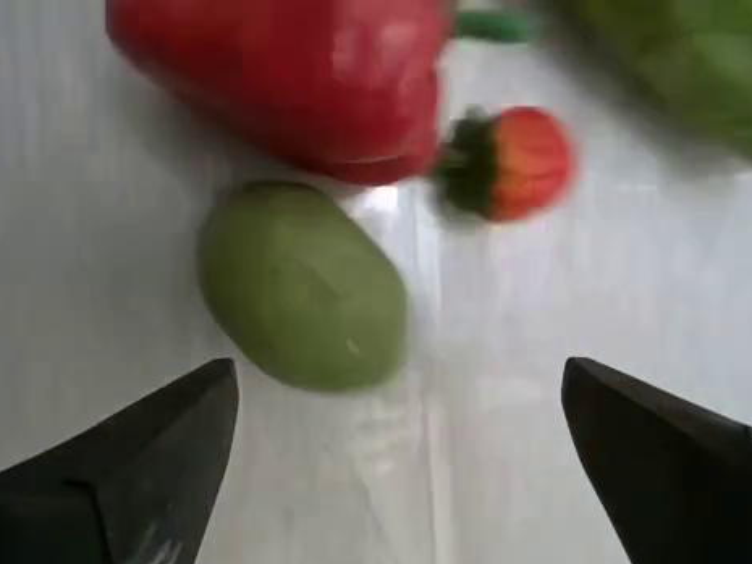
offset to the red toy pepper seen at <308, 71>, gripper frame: left 0.7 inches, up 2.4 inches and forward 0.6 inches
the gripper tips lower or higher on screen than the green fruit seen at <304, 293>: lower
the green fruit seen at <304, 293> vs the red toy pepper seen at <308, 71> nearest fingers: the green fruit
